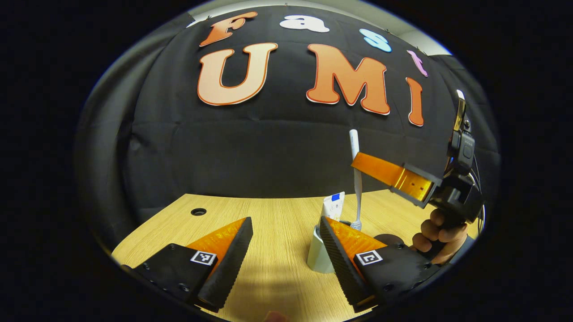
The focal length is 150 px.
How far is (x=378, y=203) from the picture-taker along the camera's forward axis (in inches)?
18.99

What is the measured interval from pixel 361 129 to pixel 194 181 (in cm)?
70.0

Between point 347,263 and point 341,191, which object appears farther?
point 341,191

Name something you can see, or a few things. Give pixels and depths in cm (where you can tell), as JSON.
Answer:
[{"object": "white cup", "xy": [318, 255]}, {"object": "wooden desk", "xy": [273, 223], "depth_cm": 38.8}]

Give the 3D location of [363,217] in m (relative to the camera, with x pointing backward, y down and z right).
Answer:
(-0.405, 0.206, 0.264)

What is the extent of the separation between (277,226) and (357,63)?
74.5 centimetres

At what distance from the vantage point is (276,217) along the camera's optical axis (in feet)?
1.381

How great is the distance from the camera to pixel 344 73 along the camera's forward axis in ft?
1.340

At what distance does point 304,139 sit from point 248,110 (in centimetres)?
22.3

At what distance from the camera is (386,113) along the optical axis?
0.461 meters

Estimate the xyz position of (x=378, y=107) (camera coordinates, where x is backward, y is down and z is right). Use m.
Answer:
(-0.453, -0.261, 0.379)

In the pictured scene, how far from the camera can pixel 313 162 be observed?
503 mm

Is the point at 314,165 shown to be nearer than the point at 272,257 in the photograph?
No

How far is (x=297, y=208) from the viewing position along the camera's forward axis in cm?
48.5

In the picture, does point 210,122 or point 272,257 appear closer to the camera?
point 272,257

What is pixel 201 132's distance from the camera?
450 mm

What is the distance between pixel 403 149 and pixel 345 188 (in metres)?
0.364

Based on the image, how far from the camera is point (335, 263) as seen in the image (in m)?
0.079
